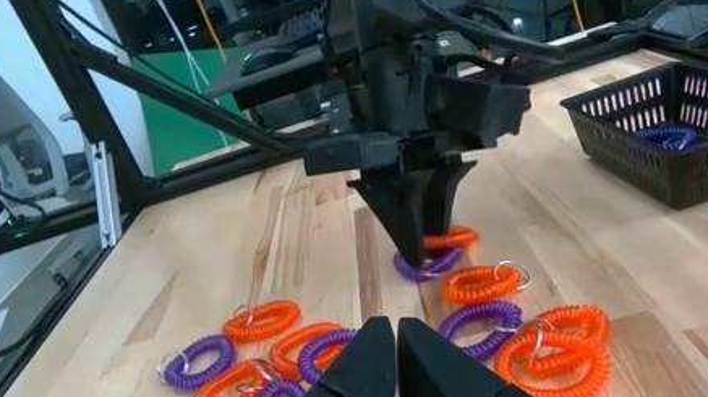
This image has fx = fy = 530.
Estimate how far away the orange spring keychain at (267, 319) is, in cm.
40.1
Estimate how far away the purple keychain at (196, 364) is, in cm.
36.7
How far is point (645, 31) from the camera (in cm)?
68.8
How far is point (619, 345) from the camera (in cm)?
28.3
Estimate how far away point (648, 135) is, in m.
0.451
